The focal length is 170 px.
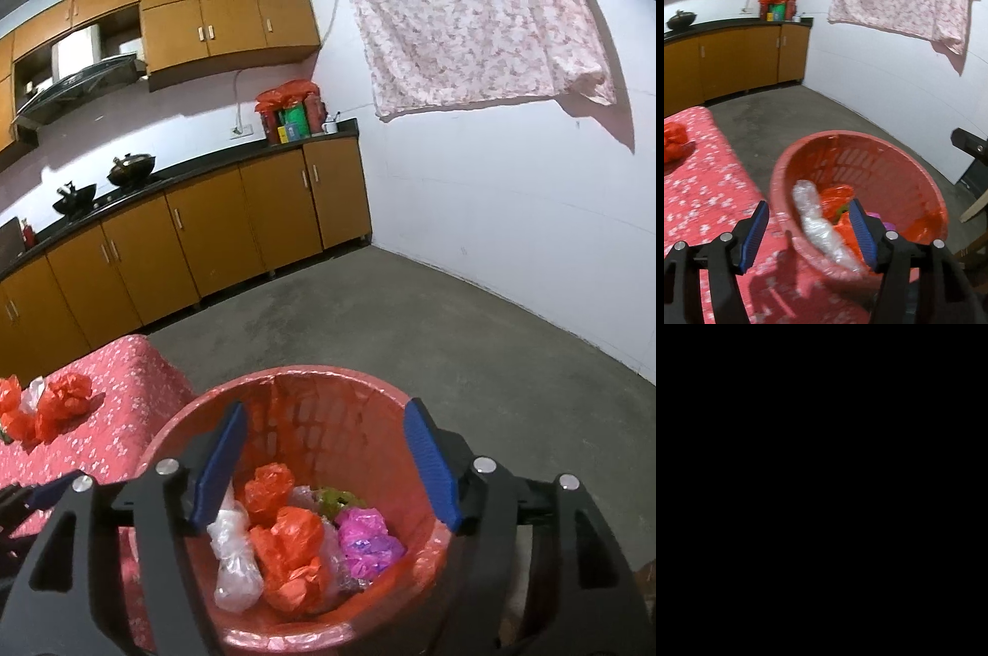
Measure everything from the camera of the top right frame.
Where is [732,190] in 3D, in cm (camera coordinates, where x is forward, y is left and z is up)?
(18.2, 11.3, -3.4)

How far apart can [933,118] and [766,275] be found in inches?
50.73

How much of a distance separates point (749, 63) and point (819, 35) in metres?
0.77

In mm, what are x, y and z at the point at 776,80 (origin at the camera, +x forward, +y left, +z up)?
(1599, 510, 864)

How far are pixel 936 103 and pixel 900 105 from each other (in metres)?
0.30

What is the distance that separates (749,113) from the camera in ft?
4.01

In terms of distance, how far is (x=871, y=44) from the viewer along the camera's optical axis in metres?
1.09

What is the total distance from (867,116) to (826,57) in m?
0.73

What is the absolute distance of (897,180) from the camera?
324mm

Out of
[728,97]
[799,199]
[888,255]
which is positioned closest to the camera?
[888,255]

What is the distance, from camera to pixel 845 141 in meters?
0.32

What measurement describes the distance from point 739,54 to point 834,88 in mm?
974

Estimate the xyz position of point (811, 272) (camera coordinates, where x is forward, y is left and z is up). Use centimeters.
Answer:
(13.4, 1.1, -10.5)

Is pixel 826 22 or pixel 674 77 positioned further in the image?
pixel 826 22

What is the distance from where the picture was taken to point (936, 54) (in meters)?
0.78

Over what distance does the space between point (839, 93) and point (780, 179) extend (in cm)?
153.6

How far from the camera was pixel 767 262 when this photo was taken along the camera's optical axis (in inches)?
5.21

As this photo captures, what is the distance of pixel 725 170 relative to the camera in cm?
19.9

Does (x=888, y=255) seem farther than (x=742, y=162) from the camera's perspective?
No

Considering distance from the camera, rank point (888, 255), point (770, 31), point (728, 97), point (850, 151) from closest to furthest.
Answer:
1. point (888, 255)
2. point (850, 151)
3. point (770, 31)
4. point (728, 97)

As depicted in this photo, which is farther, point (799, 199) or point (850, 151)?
point (850, 151)

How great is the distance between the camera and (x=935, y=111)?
982 mm

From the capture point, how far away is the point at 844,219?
25.3 centimetres
